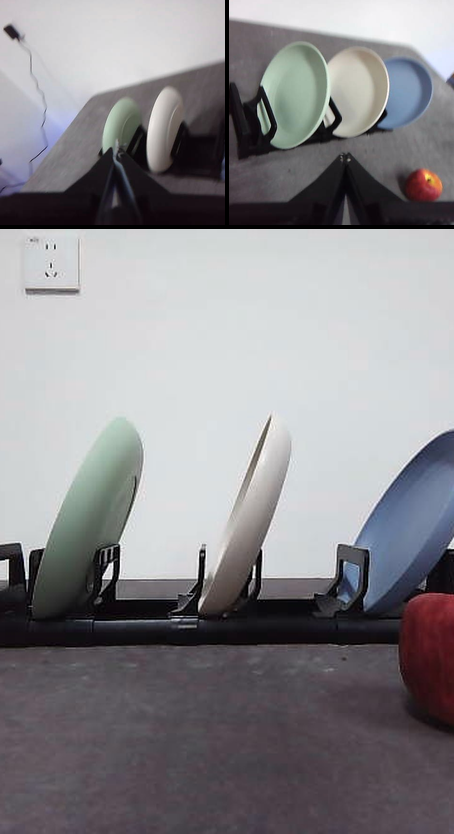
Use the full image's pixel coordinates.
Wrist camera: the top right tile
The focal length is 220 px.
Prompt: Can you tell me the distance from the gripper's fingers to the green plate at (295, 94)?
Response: about 31.2 centimeters

